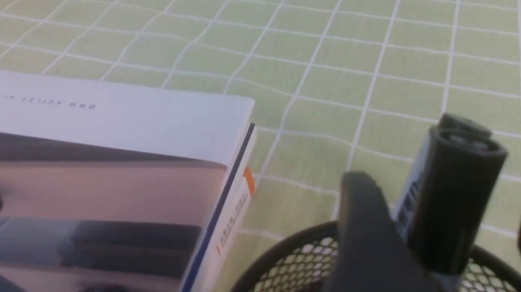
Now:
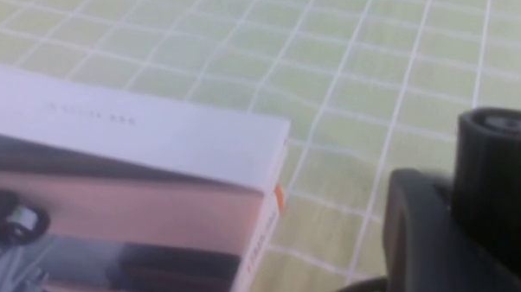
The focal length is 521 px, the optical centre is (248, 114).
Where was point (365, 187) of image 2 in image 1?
[338, 170]
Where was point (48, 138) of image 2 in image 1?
[4, 126]
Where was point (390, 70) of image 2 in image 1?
[362, 60]
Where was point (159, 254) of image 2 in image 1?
[114, 230]
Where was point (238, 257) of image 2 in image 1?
[199, 228]
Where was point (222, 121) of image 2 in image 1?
[184, 102]
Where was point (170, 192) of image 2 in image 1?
[127, 170]
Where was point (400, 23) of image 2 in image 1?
[371, 16]
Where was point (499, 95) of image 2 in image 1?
[471, 78]
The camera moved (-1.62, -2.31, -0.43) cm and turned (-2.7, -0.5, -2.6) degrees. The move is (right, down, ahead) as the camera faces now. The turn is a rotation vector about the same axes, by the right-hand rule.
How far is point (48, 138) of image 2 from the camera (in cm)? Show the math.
Match in image 1: (4, 126)
Lens distortion: small
With the camera's turn undone = (4, 126) rotated by (2.7, 0.5, 2.6) degrees = (10, 91)
Disparity in y = 91 − 138 = -47 px
Pixels from centre = 91 − 114 = -23 px
Depth = (focal length × move down − pixels from centre × move ahead) ÷ disparity = (521 × (-2.31) − (-23) × (-0.43)) ÷ (-47) = (-1203.51 − 9.89) ÷ (-47) = -1213.4 ÷ (-47) = 25.8 cm
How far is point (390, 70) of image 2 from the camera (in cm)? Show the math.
Match in image 1: (362, 60)
Lens distortion: small
With the camera's turn undone = (362, 60) rotated by (2.7, 0.5, 2.6) degrees = (370, 40)
Disparity in y = 40 − 70 = -30 px
Pixels from centre = 40 − 114 = -74 px
Depth = (focal length × move down − pixels from centre × move ahead) ÷ disparity = (521 × (-2.31) − (-74) × (-0.43)) ÷ (-30) = (-1203.51 − 31.82) ÷ (-30) = -1235.33 ÷ (-30) = 41.2 cm
